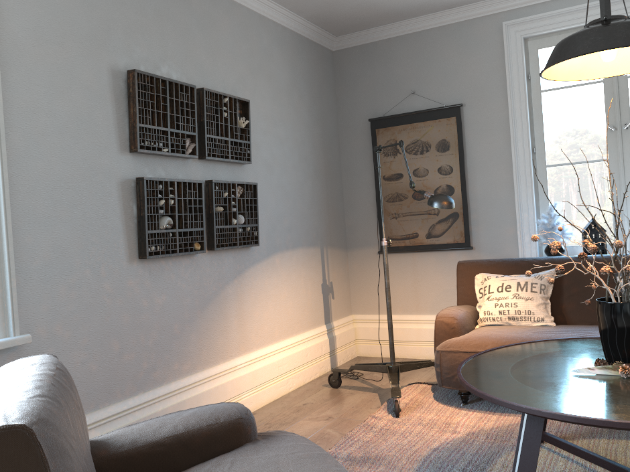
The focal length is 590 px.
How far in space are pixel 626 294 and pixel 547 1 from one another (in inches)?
112

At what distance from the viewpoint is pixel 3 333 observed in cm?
234

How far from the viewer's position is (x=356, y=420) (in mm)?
3436

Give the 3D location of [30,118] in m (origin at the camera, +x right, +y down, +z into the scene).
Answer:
(-1.21, -0.50, 2.52)

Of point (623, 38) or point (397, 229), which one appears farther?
point (397, 229)

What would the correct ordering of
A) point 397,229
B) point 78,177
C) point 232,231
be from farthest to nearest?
point 397,229 → point 232,231 → point 78,177

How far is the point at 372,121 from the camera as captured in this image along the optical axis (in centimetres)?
496

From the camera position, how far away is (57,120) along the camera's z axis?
2.64 metres

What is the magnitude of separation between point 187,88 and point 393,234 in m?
2.26

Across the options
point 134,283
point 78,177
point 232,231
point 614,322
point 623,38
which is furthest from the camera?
point 232,231

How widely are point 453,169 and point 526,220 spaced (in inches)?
26.7

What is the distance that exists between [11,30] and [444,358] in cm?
274

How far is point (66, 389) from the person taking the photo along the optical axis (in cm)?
157

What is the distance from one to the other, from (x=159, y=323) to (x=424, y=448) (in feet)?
4.85

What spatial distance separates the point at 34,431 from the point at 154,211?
6.60 feet

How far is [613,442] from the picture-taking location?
9.19 feet

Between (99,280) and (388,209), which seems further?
(388,209)

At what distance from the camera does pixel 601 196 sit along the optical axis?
4.24 meters

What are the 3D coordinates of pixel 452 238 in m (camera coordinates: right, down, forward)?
(1.08, 0.02, 4.69)

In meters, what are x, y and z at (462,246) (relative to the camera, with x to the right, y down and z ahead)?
(1.16, 0.08, 4.65)

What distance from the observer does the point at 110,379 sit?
111 inches

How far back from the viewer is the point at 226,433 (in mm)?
1876

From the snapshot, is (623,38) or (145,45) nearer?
(623,38)
